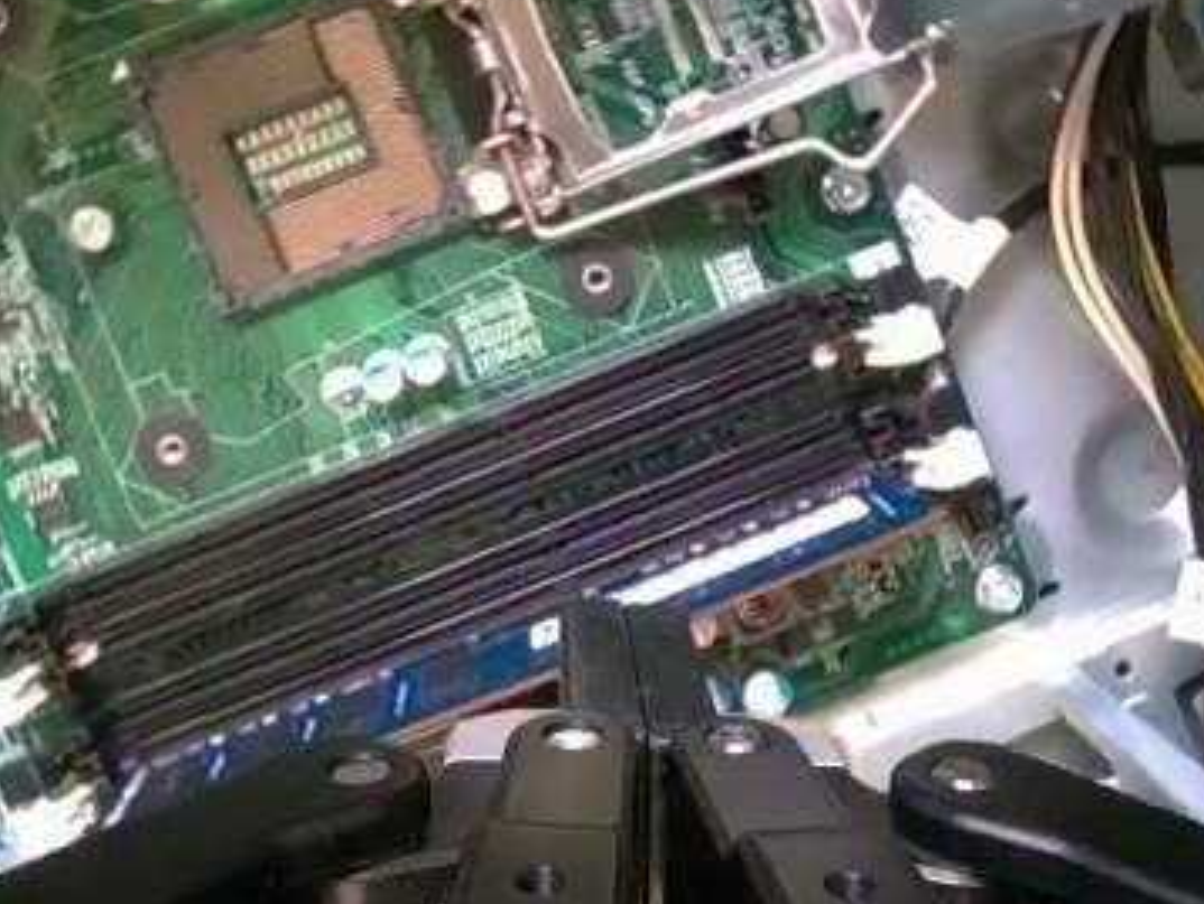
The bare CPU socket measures 39 mm across.
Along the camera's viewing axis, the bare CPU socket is 216 mm out.
